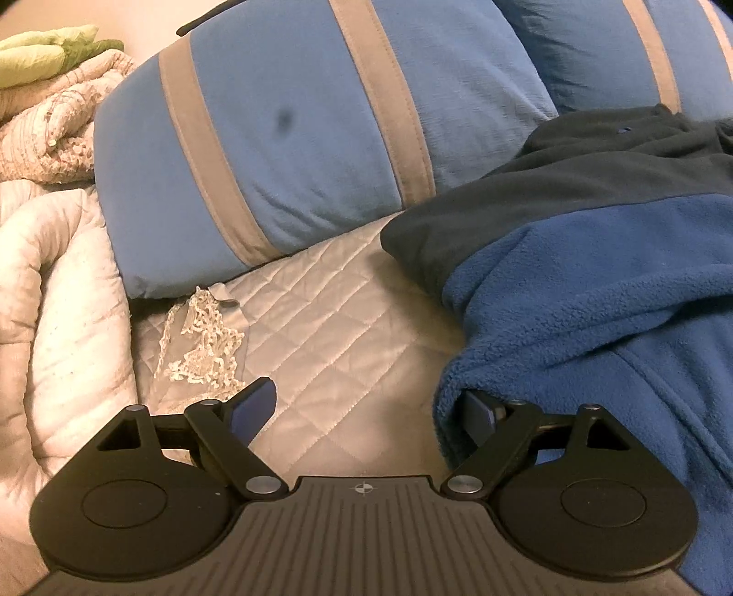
quilted bedspread position in the image: 330,330
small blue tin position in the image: not in view
